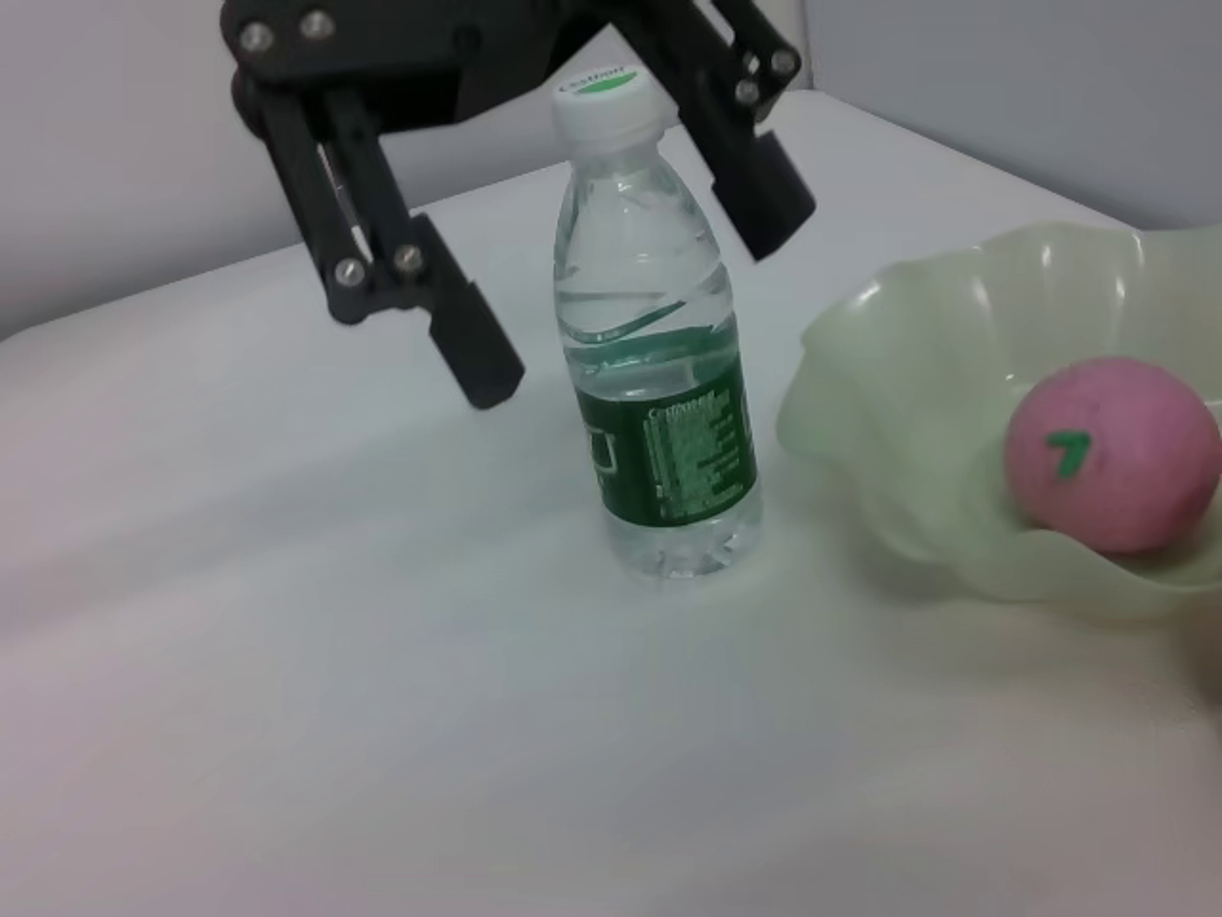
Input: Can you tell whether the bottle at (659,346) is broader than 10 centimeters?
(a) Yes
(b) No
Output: b
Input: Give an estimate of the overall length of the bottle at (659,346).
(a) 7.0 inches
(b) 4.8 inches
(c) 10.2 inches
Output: a
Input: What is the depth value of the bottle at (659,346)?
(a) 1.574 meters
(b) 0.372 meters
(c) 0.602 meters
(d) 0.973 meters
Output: b
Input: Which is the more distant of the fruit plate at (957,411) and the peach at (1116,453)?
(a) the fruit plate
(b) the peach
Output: a
